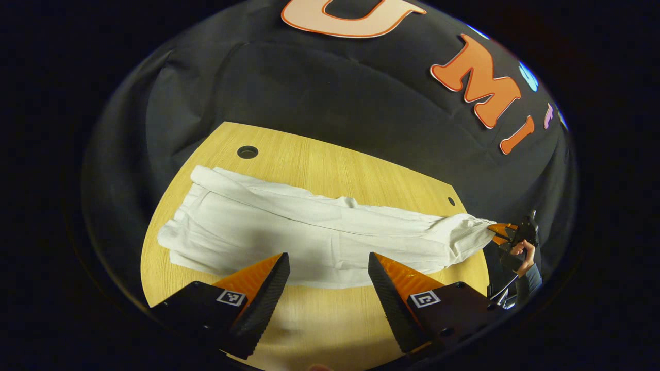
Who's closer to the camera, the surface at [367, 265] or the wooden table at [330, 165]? surface at [367, 265]
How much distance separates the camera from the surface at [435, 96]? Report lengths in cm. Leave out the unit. 32.1
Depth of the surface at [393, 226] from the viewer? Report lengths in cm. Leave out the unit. 40.2
